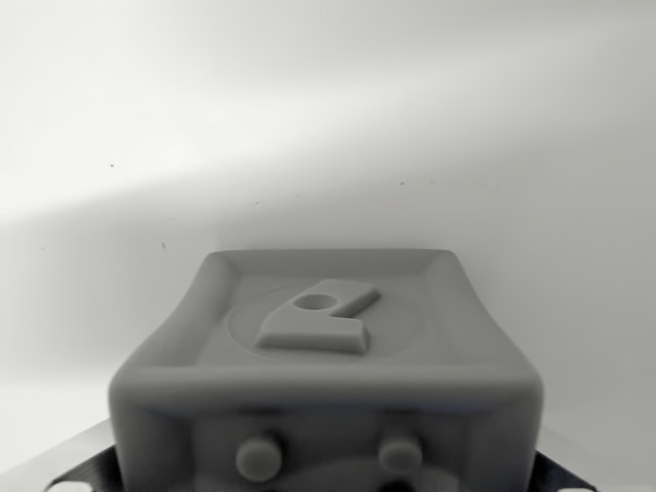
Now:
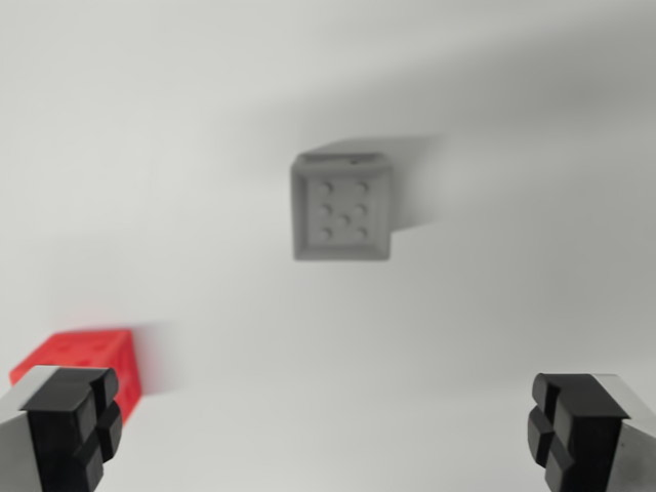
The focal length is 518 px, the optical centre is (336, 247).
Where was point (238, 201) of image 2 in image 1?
[63, 366]
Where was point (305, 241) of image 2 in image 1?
out of view
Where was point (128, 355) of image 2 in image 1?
out of view
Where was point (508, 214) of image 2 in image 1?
out of view
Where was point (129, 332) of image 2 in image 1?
out of view
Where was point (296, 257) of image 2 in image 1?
out of view
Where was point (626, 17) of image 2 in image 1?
out of view
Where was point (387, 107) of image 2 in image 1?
[471, 116]
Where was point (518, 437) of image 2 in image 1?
out of view
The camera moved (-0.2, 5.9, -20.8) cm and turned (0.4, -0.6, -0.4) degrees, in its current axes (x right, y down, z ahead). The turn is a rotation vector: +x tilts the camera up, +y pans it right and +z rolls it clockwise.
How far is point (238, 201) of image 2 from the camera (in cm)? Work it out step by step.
Match in image 1: (63, 366)
Lens distortion: small
With the camera's turn undone = (63, 366) rotated by (-0.4, 0.6, 0.4) degrees = (69, 367)
Disparity in x = 69 - 238 = -169 px
Pixels from centre = 69 - 336 = -267 px
Depth = (focal length * move right - pixels from centre * move ahead) / disparity = (518 * (-0.2) - (-267) * (-20.8)) / (-169) = (-103.6 - 5553.6) / (-169) = -5657.2 / (-169) = 33.5 cm
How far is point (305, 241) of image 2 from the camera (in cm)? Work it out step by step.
Match in image 1: out of view, so can't triangulate
Estimated depth: about 28.9 cm
